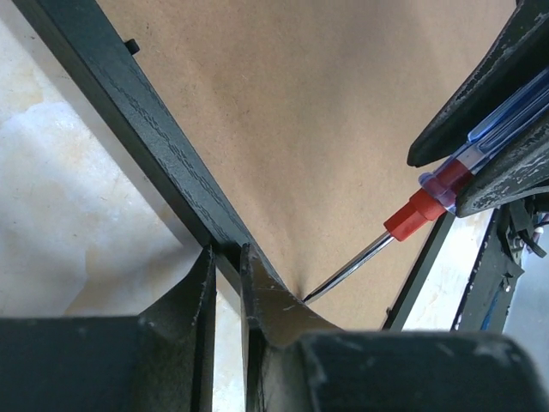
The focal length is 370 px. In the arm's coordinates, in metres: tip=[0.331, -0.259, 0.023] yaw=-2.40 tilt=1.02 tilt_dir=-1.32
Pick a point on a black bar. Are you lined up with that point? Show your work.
Black bar: pixel (69, 23)
Spot straight below the gripper: (229, 254)
Gap right in the picture ≈ -0.063 m
Gap up in the picture ≈ 0.072 m
Picture right, in the arm's axes = (cos(yaw), sin(yaw)) = (cos(-2.40), sin(-2.40)) = (-0.737, -0.675)
Picture up, in the arm's axes = (-sin(yaw), cos(yaw)) = (0.675, -0.737)
Move = gap right × picture right + gap up × picture up = -0.063 × (-0.737, -0.675) + 0.072 × (0.675, -0.737) = (0.095, -0.011) m
Target = tip + move = (0.331, -0.259) + (0.095, -0.011) = (0.426, -0.270) m
Length of the move = √(0.095² + (-0.011)²) = 0.096 m
Lined up (within 0.02 m)? 0.096 ≥ 0.02, so no
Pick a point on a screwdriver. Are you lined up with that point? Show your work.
Screwdriver: pixel (524, 106)
Spot straight below the gripper: (229, 254)
Gap right in the picture ≈ 0.061 m
Gap up in the picture ≈ 0.053 m
Picture right, in the arm's axes = (cos(yaw), sin(yaw)) = (cos(-2.40), sin(-2.40)) = (-0.737, -0.675)
Picture up, in the arm's axes = (-sin(yaw), cos(yaw)) = (0.675, -0.737)
Move = gap right × picture right + gap up × picture up = 0.061 × (-0.737, -0.675) + 0.053 × (0.675, -0.737) = (-0.009, -0.080) m
Target = tip + move = (0.331, -0.259) + (-0.009, -0.080) = (0.322, -0.339) m
Length of the move = √((-0.009)² + (-0.080)²) = 0.081 m
Lined up (within 0.02 m)? 0.081 ≥ 0.02, so no
